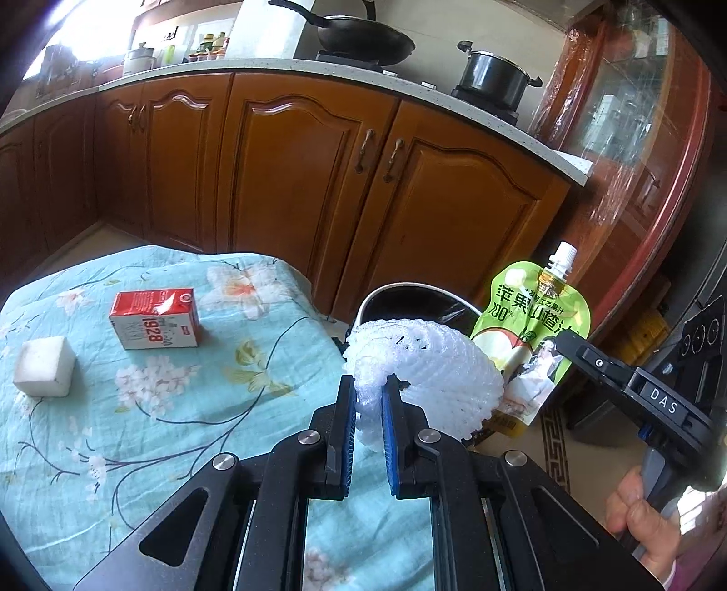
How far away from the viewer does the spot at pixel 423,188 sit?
59.8cm

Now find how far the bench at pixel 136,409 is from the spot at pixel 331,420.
19.5cm

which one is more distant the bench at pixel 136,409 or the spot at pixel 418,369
the bench at pixel 136,409

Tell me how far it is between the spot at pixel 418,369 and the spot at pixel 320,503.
13.3cm

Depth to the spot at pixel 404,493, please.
6.3cm

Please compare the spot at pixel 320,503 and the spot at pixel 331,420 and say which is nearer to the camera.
the spot at pixel 331,420

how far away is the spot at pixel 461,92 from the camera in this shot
56.6cm

